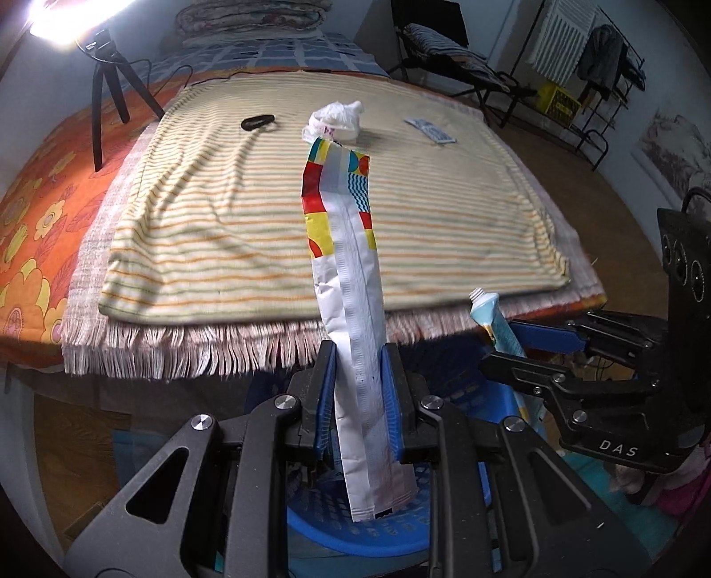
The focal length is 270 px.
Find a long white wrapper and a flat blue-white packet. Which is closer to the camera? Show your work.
Long white wrapper: pixel (351, 249), depth ≈ 12.7 cm
Flat blue-white packet: pixel (430, 129), depth ≈ 36.3 cm
Depths: 12.7 < 36.3
Answer: long white wrapper
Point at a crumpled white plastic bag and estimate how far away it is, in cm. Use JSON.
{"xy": [336, 118], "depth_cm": 27.1}
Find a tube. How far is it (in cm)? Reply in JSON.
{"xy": [496, 320], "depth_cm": 14.3}
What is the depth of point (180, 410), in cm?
34.9
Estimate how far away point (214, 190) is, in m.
0.218
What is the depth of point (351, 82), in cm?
42.0
